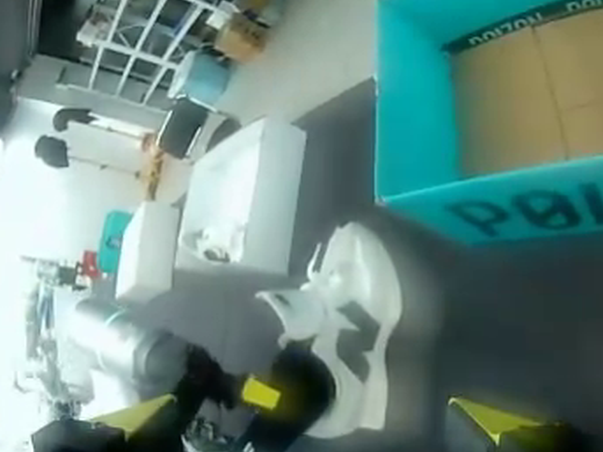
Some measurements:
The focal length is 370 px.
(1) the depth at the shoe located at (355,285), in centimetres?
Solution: 45.2 centimetres.
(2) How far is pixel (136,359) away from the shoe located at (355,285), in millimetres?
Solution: 306 millimetres.
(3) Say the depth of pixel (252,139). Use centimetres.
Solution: 76.9 centimetres.
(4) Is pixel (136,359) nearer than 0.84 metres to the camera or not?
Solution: Yes.
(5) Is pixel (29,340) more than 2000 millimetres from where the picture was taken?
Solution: No.
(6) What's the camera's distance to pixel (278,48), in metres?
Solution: 2.890 metres.
